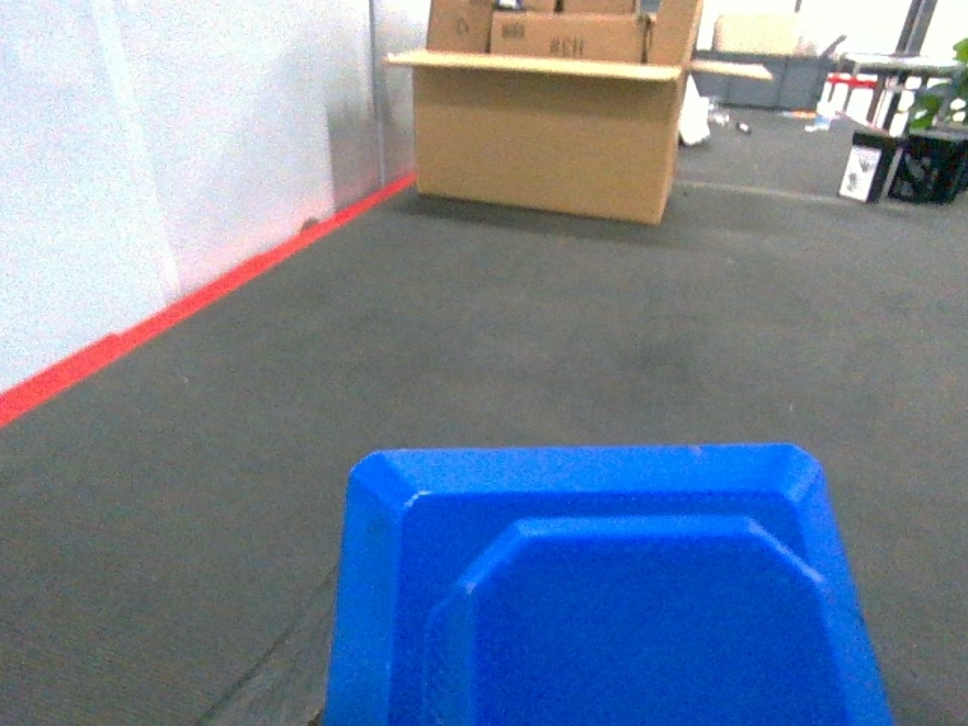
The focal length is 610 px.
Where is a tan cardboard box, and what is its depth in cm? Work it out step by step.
Position in the image: (519, 34)
Edge pixels: (491, 29), (645, 39)
Size in pixels = √((645 - 491)² + (39 - 29)²) = 154 px
Actual size ≈ 25.3 cm
Distance from the camera = focal length · actual size / size in pixels = 610 · 25.3 / 154 = 100.2 cm
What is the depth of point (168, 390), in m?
0.569
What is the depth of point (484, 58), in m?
0.961
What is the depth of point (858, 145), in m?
1.259
